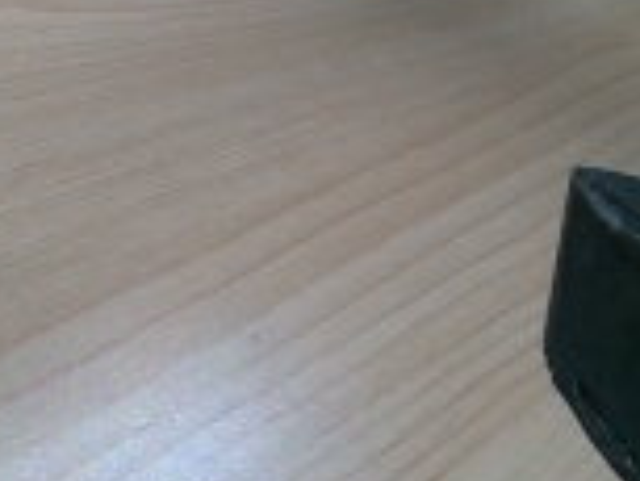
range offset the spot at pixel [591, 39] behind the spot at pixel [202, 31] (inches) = 2.6
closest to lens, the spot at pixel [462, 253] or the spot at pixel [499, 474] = spot at pixel [499, 474]
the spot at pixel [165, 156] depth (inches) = 9.3
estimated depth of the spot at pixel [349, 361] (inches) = 8.2
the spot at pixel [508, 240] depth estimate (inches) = 10.0
